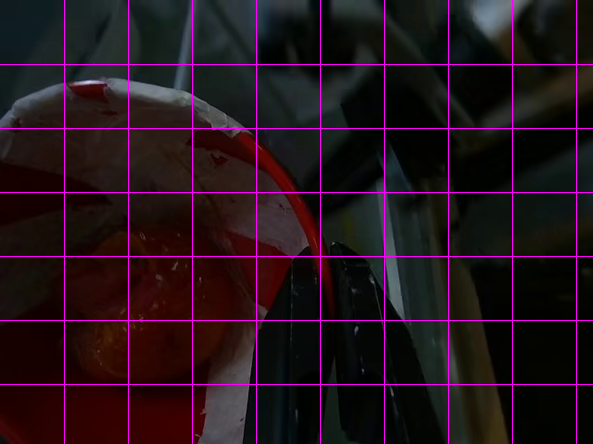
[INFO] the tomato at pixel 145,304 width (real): 6.6cm
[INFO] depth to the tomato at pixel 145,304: 13.0cm
